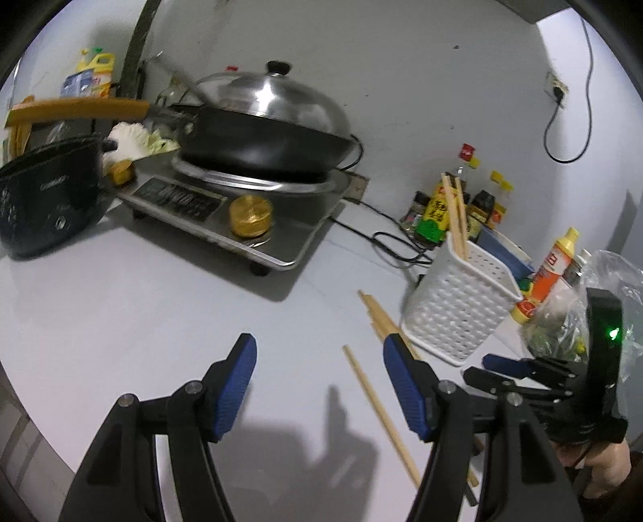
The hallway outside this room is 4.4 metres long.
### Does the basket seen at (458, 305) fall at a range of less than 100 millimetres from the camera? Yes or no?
no

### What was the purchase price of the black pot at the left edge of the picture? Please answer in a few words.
Cannot be determined from the photo.

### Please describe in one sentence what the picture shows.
The picture shows a white countertop with a lidded black wok on a cooker, a black pot, a white basket, wooden chopsticks and several bottles, with black and blue grippers in the foreground.

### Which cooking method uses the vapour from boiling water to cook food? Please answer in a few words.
The method is steaming.

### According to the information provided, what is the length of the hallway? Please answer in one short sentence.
The hallway is 4.4 metres long.

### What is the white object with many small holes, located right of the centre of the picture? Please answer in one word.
Basket

